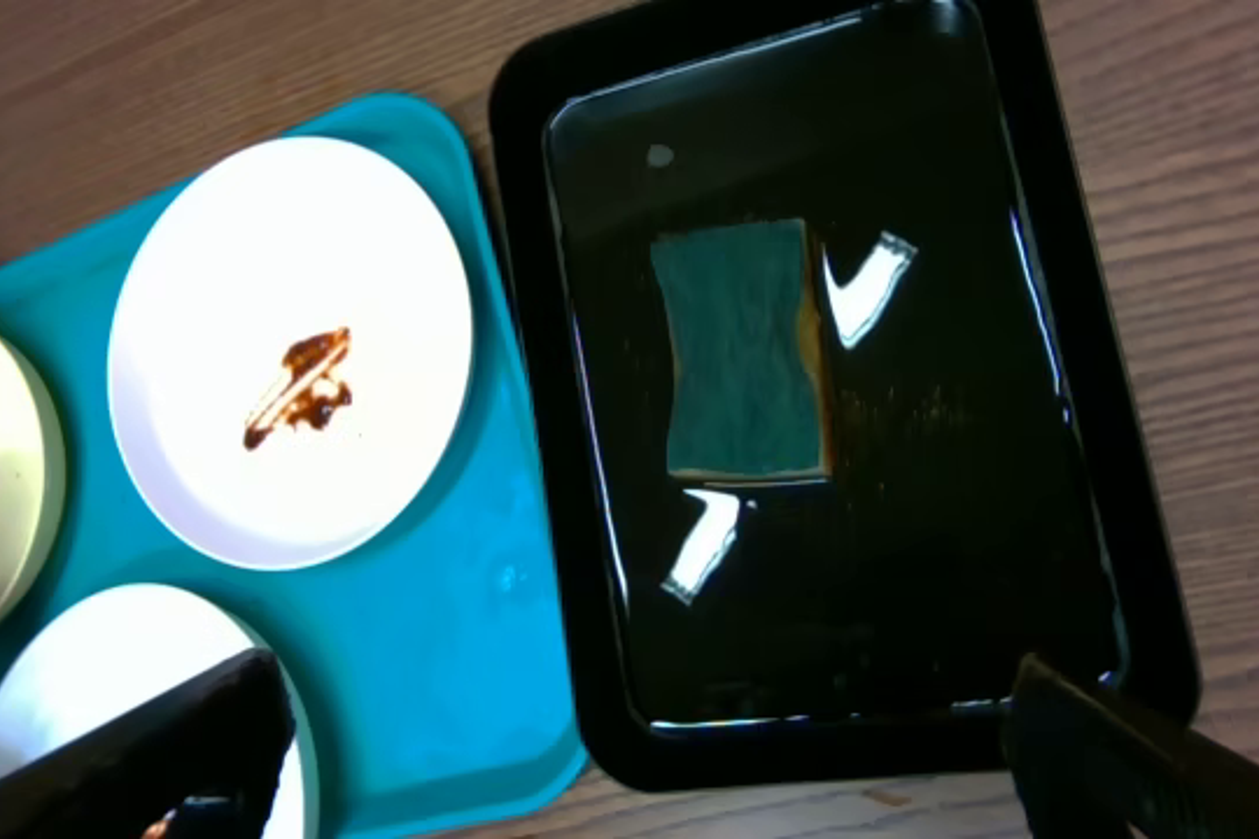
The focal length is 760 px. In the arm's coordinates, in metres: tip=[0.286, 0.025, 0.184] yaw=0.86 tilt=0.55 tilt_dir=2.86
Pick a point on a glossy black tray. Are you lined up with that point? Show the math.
Glossy black tray: at (807, 607)
Spot straight below the gripper: (775, 547)
Error right in the image ≈ 0.011 m
Error up in the image ≈ -0.021 m
Image right, in the arm's axes = (cos(yaw), sin(yaw)) = (cos(0.86), sin(0.86)) = (0.652, 0.758)
Image up, in the arm's axes = (-sin(yaw), cos(yaw)) = (-0.758, 0.652)
Move = error right · image right + error up · image up = 0.011 · (0.652, 0.758) + (-0.021) · (-0.758, 0.652) = (0.023, -0.005) m
Target = tip + move = (0.286, 0.025) + (0.023, -0.005) = (0.309, 0.020) m
Length of the move = √(0.023² + (-0.005)²) = 0.024 m
Lined up (within 0.02 m)? 0.024 ≥ 0.02, so no
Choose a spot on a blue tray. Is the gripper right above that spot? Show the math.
Blue tray: at (413, 628)
Spot straight below the gripper: (775, 547)
Error right in the image ≈ -0.150 m
Error up in the image ≈ -0.039 m
Image right, in the arm's axes = (cos(yaw), sin(yaw)) = (cos(0.86), sin(0.86)) = (0.652, 0.758)
Image up, in the arm's axes = (-sin(yaw), cos(yaw)) = (-0.758, 0.652)
Move = error right · image right + error up · image up = -0.150 · (0.652, 0.758) + (-0.039) · (-0.758, 0.652) = (-0.068, -0.139) m
Target = tip + move = (0.286, 0.025) + (-0.068, -0.139) = (0.218, -0.114) m
Length of the move = √((-0.068)² + (-0.139)²) = 0.155 m
Lined up (within 0.02 m)? 0.155 ≥ 0.02, so no
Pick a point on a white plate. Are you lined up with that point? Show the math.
White plate: at (301, 248)
Spot straight below the gripper: (775, 547)
Error right in the image ≈ -0.212 m
Error up in the image ≈ 0.127 m
Image right, in the arm's axes = (cos(yaw), sin(yaw)) = (cos(0.86), sin(0.86)) = (0.652, 0.758)
Image up, in the arm's axes = (-sin(yaw), cos(yaw)) = (-0.758, 0.652)
Move = error right · image right + error up · image up = -0.212 · (0.652, 0.758) + 0.127 · (-0.758, 0.652) = (-0.234, -0.078) m
Target = tip + move = (0.286, 0.025) + (-0.234, -0.078) = (0.052, -0.053) m
Length of the move = √((-0.234)² + (-0.078)²) = 0.247 m
Lined up (within 0.02 m)? 0.247 ≥ 0.02, so no
